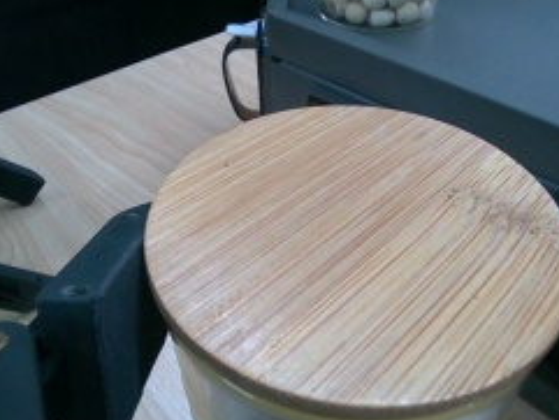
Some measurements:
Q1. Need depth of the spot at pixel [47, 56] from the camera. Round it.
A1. 41 inches

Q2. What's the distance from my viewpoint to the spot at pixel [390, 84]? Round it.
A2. 7 inches

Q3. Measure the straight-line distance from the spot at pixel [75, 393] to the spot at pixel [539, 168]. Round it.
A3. 5 inches

